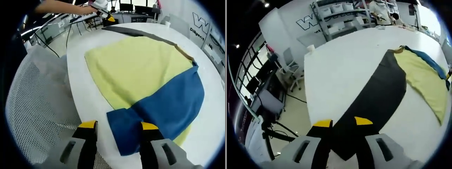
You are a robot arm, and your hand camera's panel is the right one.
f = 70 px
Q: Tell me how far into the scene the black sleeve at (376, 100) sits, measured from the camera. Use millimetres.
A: 183 millimetres
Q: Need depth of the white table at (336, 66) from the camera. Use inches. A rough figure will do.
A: 14 inches
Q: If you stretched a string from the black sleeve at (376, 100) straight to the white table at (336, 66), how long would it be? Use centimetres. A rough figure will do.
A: 24 centimetres
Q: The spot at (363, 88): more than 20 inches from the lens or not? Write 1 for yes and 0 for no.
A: 0
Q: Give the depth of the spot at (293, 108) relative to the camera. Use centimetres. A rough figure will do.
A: 133 centimetres
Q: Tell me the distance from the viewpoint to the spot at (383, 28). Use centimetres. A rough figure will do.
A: 68 centimetres
